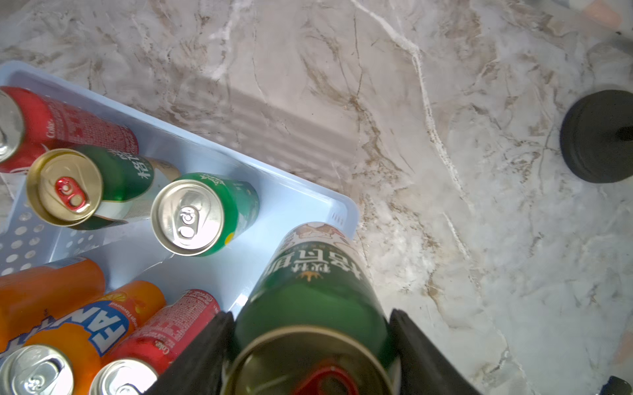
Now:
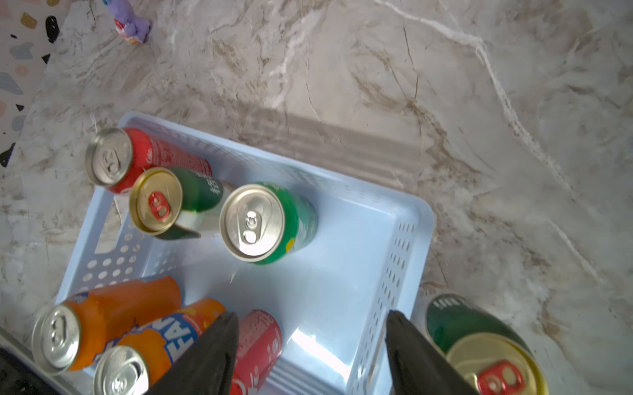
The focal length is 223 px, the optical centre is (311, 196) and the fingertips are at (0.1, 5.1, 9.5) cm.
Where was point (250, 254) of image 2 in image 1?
[186, 248]
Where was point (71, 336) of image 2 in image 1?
out of view
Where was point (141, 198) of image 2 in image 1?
[43, 183]
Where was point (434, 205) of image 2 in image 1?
[363, 197]
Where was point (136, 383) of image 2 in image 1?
[56, 379]
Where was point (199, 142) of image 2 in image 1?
[120, 113]
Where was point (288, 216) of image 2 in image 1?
[227, 213]
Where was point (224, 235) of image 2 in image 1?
[156, 228]
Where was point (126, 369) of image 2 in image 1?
[42, 367]
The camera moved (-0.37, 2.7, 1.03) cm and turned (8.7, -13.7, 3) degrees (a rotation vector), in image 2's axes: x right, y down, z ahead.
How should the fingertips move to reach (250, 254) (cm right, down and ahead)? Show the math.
In image 1: (186, 248)
Lens distortion: small
Without the rotation = (186, 248) rotated by (-8.7, 13.7, -3) degrees = (248, 283)
Disparity in y = 283 - 254 = 29 px
Pixels from centre = 283 - 196 = 87 px
Depth = (focal length * move down - pixels from centre * move ahead) / disparity = (223 * 2.7 - 87 * 1.03) / 29 = (602.1 - 89.61) / 29 = 512.49 / 29 = 17.7 cm
Right of the camera ≈ -4.9 cm
Down from the camera ≈ 4.3 cm
From the fingertips = (right, down, depth) - fingertips = (-4.9, 4.3, 17.7) - (0.1, 5.1, 9.5) = (-5.0, -0.8, 8.2) cm
Would closing now pinch that exact spot? no
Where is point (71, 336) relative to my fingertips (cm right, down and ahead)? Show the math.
In image 1: out of view, so can't triangulate
Depth by eye ≈ 19.4 cm
Right of the camera ≈ -21.0 cm
Down from the camera ≈ 11.4 cm
From the fingertips = (right, down, depth) - fingertips = (-21.0, 11.4, 19.4) - (0.1, 5.1, 9.5) = (-21.1, 6.3, 9.9) cm
Would closing now pinch that exact spot? no
